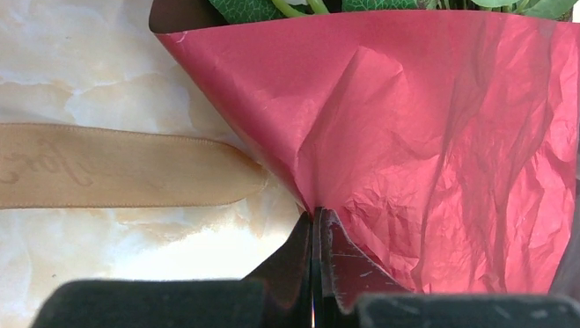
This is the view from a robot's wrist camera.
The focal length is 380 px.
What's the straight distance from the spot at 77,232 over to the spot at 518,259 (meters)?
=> 0.238 m or so.
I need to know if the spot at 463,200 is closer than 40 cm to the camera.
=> yes
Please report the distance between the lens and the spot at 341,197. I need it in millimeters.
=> It's about 156 mm away.
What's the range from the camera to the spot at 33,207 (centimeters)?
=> The spot at 33,207 sits about 12.0 cm away.
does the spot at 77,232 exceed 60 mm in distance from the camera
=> yes
